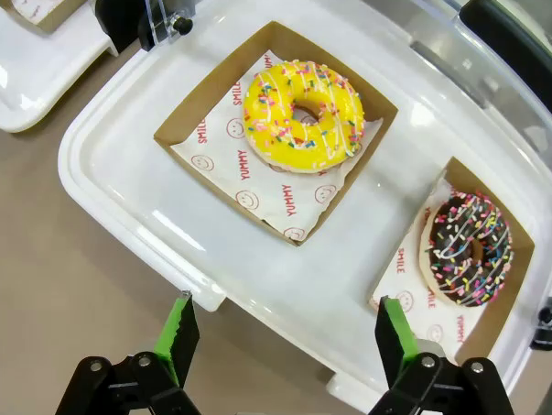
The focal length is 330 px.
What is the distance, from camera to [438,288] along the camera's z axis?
0.764 feet

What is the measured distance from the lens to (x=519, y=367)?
234mm

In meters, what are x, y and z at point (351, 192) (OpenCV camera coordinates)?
(0.060, -0.012, 0.263)

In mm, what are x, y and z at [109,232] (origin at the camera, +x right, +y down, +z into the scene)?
(-118, 17, 215)

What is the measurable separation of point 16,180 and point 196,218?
178 millimetres

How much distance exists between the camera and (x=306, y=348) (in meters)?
0.222

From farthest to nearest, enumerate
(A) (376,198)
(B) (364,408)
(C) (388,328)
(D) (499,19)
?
(A) (376,198) > (B) (364,408) > (C) (388,328) > (D) (499,19)

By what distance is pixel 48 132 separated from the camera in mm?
245

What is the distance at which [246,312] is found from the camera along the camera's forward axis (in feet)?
0.791

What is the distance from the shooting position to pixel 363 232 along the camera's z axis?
25.8cm

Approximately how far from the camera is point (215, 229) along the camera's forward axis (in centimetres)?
24.5

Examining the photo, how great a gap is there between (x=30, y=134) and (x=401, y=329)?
0.323m

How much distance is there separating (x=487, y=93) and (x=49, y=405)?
1.677ft

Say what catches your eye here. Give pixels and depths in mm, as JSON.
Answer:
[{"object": "yellow sprinkled donut", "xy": [306, 114], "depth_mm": 258}]

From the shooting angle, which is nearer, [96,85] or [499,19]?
[499,19]

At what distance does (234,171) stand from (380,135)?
11.7 cm

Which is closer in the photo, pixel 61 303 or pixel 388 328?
pixel 388 328

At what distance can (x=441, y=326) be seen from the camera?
252 mm
